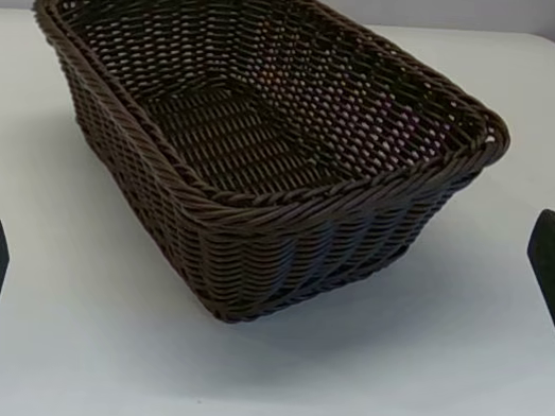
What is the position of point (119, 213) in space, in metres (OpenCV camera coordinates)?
(-0.113, 0.004, 0.484)

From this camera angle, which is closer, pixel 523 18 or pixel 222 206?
pixel 222 206

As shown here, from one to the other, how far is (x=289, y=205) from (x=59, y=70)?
39.4 cm

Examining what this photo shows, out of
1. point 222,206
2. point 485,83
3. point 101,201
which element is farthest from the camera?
point 485,83

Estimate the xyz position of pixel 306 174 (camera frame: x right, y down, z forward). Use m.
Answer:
(0.019, -0.024, 0.533)

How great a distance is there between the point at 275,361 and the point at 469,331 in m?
0.131

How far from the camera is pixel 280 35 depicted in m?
0.581

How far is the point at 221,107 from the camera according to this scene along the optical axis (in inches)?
23.08

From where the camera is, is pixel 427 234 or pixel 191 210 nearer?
pixel 191 210

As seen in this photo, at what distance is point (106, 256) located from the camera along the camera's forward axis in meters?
0.449

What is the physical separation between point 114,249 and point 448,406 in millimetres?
230

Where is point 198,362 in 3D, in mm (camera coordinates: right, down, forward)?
(-45, 89, 390)

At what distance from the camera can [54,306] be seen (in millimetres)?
405

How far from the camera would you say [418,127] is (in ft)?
1.601

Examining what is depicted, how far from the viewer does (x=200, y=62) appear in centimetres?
60.0

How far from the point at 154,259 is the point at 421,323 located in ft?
0.576

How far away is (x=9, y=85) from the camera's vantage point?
2.021 feet

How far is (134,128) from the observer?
1.241 ft

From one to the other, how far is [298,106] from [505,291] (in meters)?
0.211

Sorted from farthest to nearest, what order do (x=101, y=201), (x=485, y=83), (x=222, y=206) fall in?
(x=485, y=83)
(x=101, y=201)
(x=222, y=206)

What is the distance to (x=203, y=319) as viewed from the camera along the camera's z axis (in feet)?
1.365

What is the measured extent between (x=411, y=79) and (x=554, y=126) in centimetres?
26.3
